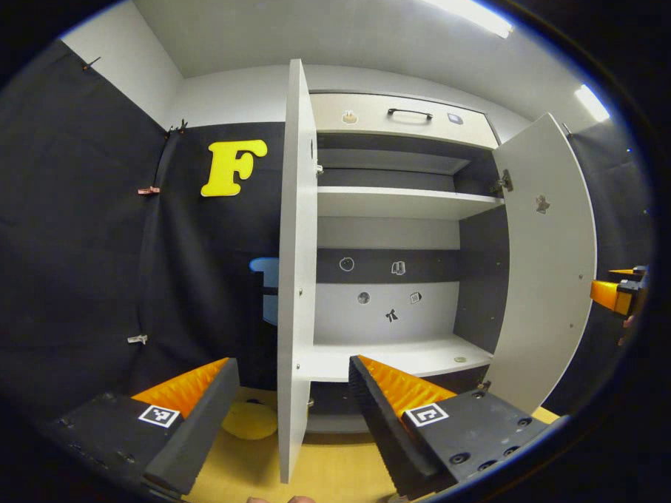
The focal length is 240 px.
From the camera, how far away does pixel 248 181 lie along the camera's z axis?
3.063 feet

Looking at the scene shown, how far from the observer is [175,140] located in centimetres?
89.2

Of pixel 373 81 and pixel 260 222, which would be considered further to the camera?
pixel 373 81

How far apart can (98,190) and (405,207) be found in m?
1.00

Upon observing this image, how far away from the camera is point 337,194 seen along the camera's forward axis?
0.52 meters

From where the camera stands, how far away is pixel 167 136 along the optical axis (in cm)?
86.5

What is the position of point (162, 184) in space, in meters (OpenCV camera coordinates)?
(-0.790, -0.362, 0.844)

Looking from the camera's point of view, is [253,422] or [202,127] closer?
[253,422]

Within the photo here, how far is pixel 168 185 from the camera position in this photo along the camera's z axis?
0.87 m

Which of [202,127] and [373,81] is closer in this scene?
[202,127]

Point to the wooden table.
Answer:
(339, 467)

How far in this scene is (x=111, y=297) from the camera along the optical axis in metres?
0.54

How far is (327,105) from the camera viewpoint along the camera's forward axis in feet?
1.62

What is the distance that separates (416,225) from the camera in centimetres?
75.1

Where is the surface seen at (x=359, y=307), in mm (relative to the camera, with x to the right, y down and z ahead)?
(78, 197, 722)

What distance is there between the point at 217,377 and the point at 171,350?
1.03 m

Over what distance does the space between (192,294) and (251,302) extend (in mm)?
268

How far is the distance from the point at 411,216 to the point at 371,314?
372mm
